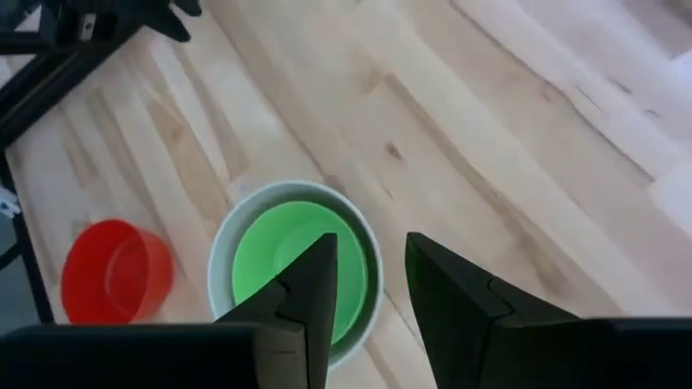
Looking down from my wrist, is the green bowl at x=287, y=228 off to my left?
Yes
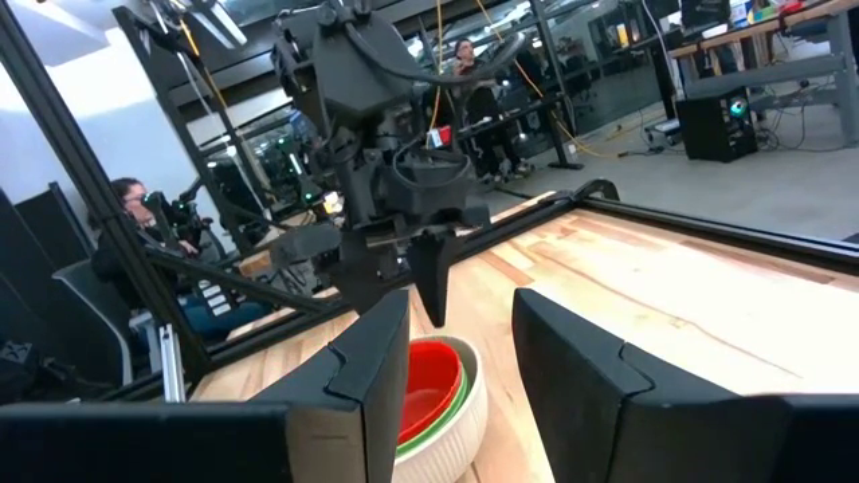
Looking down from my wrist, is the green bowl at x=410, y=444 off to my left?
Yes
